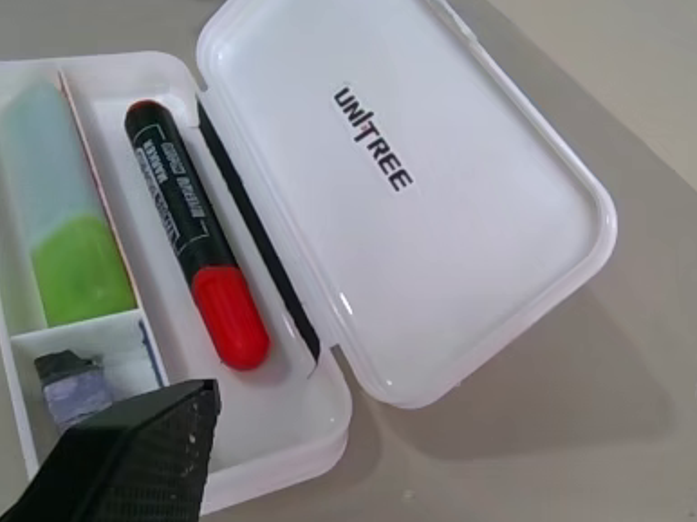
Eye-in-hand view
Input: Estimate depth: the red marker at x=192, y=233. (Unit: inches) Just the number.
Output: 9.2
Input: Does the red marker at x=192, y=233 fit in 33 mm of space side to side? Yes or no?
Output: Yes
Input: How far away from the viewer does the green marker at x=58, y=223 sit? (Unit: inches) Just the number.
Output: 8.8
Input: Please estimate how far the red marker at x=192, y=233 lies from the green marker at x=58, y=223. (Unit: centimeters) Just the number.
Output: 4.1
